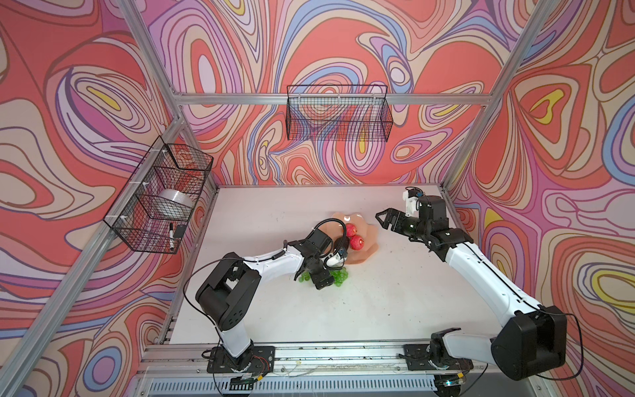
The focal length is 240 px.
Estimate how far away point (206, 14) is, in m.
0.742
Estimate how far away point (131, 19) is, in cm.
71.0
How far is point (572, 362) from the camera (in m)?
0.650
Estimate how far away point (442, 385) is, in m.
0.720
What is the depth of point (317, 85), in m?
0.916
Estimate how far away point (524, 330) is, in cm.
39.9
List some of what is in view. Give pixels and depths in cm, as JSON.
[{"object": "silver tape roll", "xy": [184, 200], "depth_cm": 74.5}]
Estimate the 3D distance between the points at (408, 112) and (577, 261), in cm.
72.1
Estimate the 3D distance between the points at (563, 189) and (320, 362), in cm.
85.6
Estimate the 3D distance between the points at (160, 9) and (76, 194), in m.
0.594
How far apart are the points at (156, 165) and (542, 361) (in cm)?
104.8
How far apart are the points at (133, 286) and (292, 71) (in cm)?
87.2
